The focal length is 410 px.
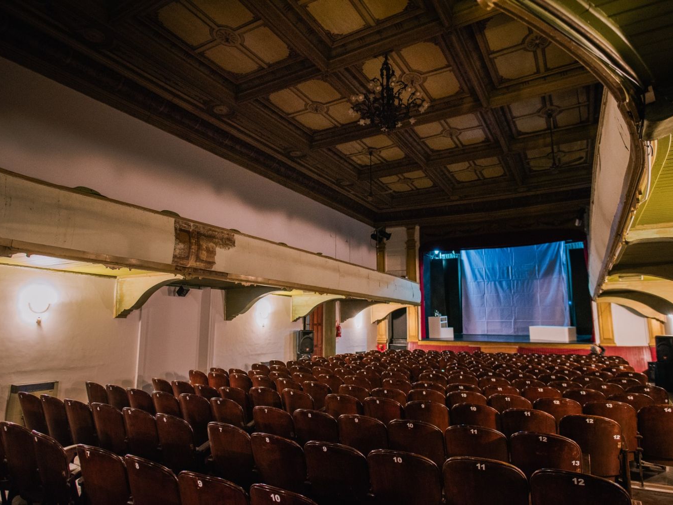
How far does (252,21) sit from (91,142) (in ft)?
10.6

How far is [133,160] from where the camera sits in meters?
7.19

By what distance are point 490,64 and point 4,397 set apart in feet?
27.5

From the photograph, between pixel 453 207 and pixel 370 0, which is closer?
pixel 370 0

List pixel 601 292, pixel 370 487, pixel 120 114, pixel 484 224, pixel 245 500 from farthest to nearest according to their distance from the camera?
pixel 484 224 → pixel 601 292 → pixel 120 114 → pixel 370 487 → pixel 245 500

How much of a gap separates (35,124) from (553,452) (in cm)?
723

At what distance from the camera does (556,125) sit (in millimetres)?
8899

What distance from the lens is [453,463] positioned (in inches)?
81.2

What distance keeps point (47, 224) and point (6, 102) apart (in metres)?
2.87

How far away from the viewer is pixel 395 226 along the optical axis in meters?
15.1

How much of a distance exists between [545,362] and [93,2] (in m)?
9.70

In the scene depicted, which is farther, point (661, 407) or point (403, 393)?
point (403, 393)

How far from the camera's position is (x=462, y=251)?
52.8 feet

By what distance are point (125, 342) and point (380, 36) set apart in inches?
242

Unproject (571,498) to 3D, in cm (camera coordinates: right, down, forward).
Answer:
(106, 111, 184)

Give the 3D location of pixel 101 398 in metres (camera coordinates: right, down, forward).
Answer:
(-2.61, 1.62, 4.51)

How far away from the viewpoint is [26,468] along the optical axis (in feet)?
8.57

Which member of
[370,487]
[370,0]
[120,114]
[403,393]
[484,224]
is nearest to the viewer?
[370,487]

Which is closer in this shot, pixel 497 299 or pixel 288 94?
pixel 288 94

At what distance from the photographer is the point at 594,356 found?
9.13m

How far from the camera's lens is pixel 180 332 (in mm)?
7667

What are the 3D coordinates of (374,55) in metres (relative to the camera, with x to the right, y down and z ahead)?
(0.57, -2.96, 6.13)

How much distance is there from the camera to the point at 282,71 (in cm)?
676
